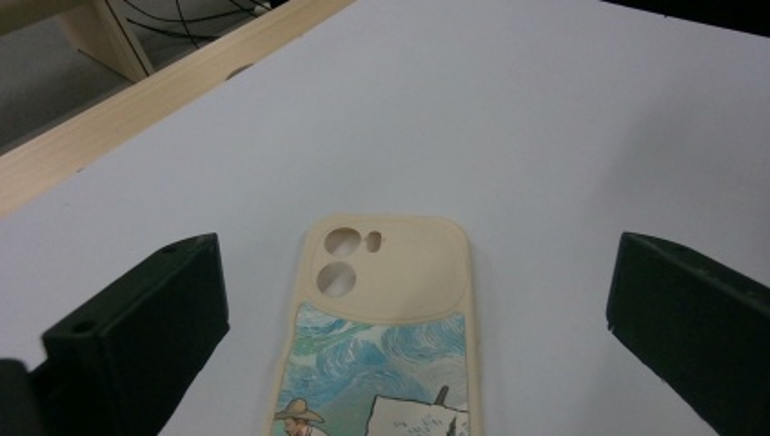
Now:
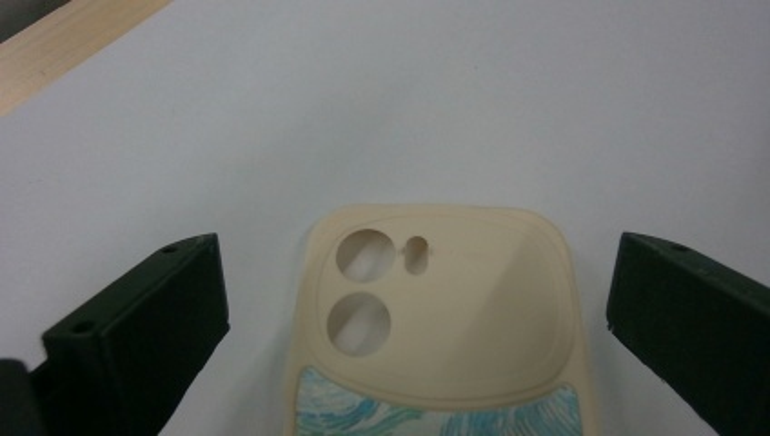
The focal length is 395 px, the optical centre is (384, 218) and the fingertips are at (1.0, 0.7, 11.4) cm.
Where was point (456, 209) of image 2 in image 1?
[401, 216]
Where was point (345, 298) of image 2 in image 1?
[329, 266]
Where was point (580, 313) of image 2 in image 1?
[473, 275]
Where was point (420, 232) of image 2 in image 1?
[377, 228]
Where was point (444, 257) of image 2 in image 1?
[391, 242]
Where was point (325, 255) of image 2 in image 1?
[317, 242]
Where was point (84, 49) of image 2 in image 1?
[149, 116]
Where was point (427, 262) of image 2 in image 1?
[381, 245]
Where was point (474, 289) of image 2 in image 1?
[409, 261]
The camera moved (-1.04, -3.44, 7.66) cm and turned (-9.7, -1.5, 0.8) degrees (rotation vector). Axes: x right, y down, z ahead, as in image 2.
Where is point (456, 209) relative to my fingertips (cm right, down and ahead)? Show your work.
In image 1: (401, 216)
Lens distortion: small
Without the rotation = (401, 216) rotated by (9.7, 1.5, -0.8) degrees = (411, 148)
Shift in y = 148 − 209 = -61 px
Pixels from centre = 148 − 218 = -70 px
Depth = (focal length × move down − pixels from centre × move ahead) / shift = (395 × (-3.44) − (-70) × 7.66) / (-61) = (-1358.8 − (-536.2)) / (-61) = -822.6 / (-61) = 13.5 cm
Right of the camera = (x − centre x) × depth / focal length = (456 − 384) × 13.5 / 395 = 2.5 cm
Down from the camera = (y − centre y) × depth / focal length = (209 − 218) × 13.5 / 395 = -0.3 cm
From the fingertips = (right, down, depth) − fingertips = (2.5, -0.3, 13.5) − (1.0, 0.7, 11.4) = (1.5, -1.0, 2.1) cm
If I closed now, would that point be between the fingertips? no
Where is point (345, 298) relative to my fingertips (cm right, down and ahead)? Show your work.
In image 1: (329, 266)
Lens distortion: small
Without the rotation = (329, 266) rotated by (9.7, 1.5, -0.8) degrees = (340, 200)
Shift in y = 200 − 298 = -98 px
Pixels from centre = 200 − 218 = -18 px
Depth = (focal length × move down − pixels from centre × move ahead) / shift = (395 × (-3.44) − (-18) × 7.66) / (-98) = (-1358.8 − (-137.88)) / (-98) = -1220.92 / (-98) = 12.5 cm
Right of the camera = (x − centre x) × depth / focal length = (345 − 384) × 12.5 / 395 = -1.2 cm
Down from the camera = (y − centre y) × depth / focal length = (298 − 218) × 12.5 / 395 = 2.5 cm
From the fingertips = (right, down, depth) − fingertips = (-1.2, 2.5, 12.5) − (1.0, 0.7, 11.4) = (-2.2, 1.8, 1.1) cm
If I closed now, would that point be between the fingertips? no
